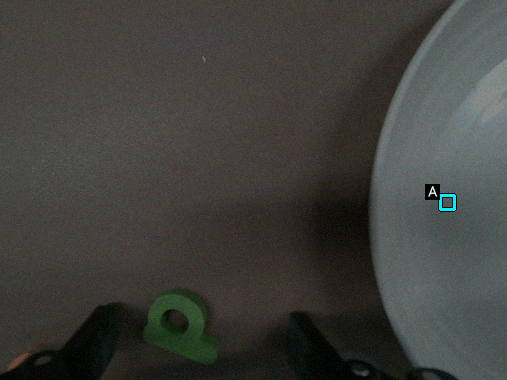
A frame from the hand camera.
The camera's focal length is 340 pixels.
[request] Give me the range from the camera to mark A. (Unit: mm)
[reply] approx. 132 mm
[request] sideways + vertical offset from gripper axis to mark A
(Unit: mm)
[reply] right: 96 mm and up: 60 mm
